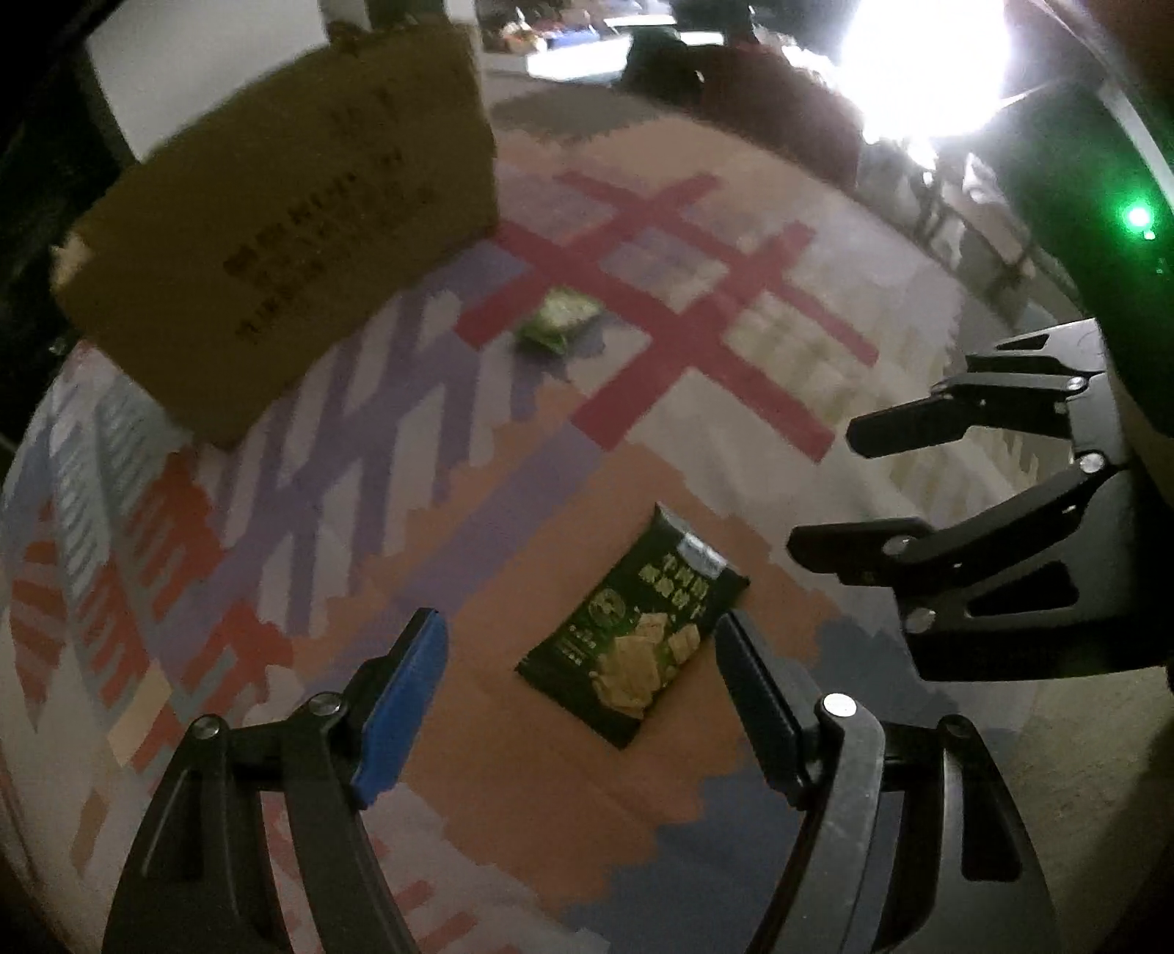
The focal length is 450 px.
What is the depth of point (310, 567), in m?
0.18
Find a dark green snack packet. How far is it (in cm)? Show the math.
Location: (629, 637)
Edges: (568, 710), (697, 537)
Apparent span = √((697 - 568)² + (710 - 537)²) = 216 px
Actual span ≈ 8.5 cm
Depth = focal length × actual span / apparent span = 450 × 8.5 / 216 = 17.7 cm
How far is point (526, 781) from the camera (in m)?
0.15
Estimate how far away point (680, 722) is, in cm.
16.3
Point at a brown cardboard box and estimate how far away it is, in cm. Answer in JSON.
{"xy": [283, 216], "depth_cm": 14.0}
